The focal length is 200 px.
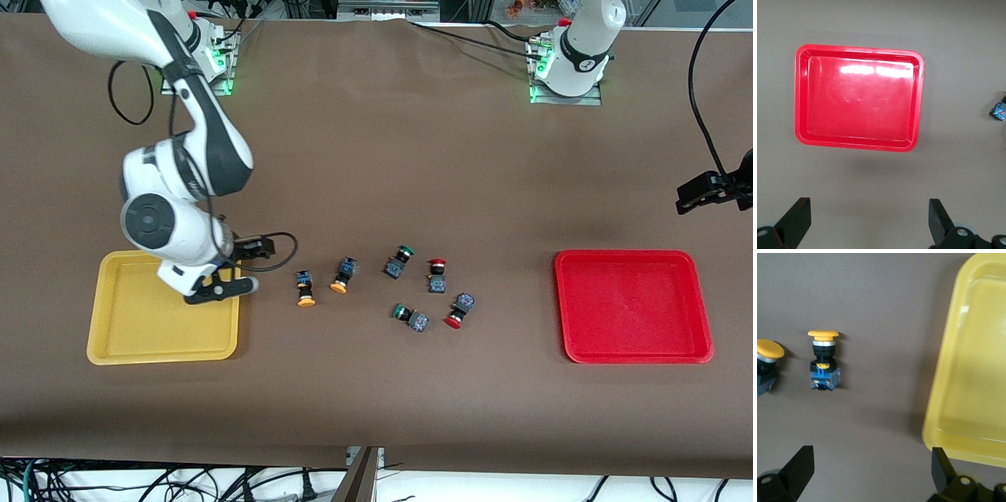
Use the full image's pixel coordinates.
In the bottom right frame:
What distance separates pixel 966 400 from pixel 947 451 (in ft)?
0.256

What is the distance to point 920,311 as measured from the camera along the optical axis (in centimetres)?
26.2

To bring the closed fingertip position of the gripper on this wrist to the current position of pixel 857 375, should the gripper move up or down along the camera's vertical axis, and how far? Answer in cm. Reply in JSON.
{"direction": "up", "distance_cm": 6.4}

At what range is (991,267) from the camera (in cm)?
22.2

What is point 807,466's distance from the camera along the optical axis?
0.139m

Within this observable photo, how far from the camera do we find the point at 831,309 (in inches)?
10.89

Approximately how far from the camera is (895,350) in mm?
280

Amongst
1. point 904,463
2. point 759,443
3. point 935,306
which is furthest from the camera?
point 759,443

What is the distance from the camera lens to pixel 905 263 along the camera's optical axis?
0.249 m

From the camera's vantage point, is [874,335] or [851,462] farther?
[851,462]

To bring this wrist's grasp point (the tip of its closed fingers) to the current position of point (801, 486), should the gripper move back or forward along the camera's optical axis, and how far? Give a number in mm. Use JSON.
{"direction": "back", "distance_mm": 35}

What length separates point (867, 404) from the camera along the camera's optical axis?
30.8 cm

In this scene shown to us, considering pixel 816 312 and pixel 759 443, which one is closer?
pixel 816 312

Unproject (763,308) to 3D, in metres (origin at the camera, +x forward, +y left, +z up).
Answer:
(0.288, 0.167, 0.097)

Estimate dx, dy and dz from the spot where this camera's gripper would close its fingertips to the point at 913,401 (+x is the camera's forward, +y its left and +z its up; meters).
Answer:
(0.133, -0.054, 0.025)

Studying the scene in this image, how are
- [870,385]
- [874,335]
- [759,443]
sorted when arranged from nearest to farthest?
[874,335]
[870,385]
[759,443]

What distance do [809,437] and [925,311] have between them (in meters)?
0.267

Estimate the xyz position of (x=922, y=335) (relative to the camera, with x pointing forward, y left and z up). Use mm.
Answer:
(270, -56, 56)

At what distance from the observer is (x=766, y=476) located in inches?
4.33

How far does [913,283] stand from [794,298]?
163 mm

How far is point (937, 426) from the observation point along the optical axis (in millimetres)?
299

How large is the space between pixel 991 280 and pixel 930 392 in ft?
0.536

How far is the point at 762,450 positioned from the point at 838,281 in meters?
0.309

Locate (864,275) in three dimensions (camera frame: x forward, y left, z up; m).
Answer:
(0.259, 0.022, 0.132)

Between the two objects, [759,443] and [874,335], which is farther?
[759,443]

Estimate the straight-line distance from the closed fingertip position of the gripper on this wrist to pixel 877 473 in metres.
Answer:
0.203
